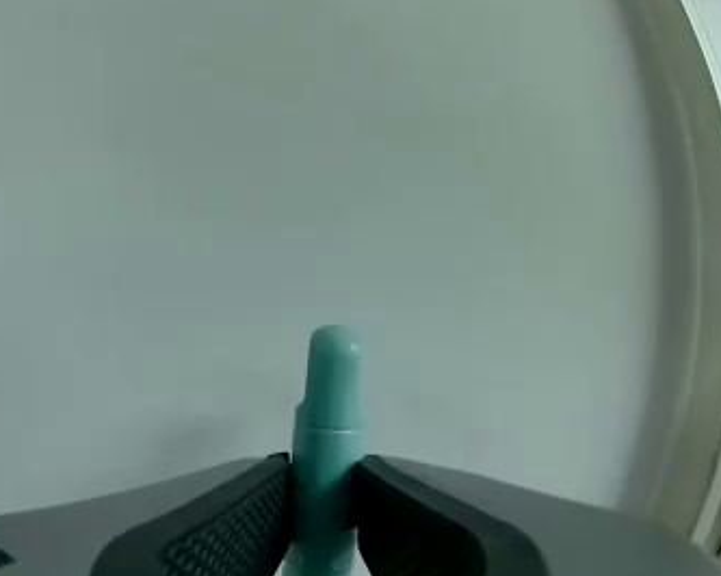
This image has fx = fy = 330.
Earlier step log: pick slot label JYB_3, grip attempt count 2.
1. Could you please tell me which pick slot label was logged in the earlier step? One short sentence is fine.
The logged pick slot label was JYB_3.
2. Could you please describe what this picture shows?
A gripper's two dark, textured fingers hold an upright teal object that looks like a capped marker, in front of a plain, pale grey surface.
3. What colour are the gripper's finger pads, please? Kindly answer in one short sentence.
The gripper's finger pads are black.
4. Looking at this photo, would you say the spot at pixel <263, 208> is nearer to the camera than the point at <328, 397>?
no
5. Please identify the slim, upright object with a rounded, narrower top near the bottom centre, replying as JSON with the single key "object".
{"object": "what looks like a capped marker or pen"}
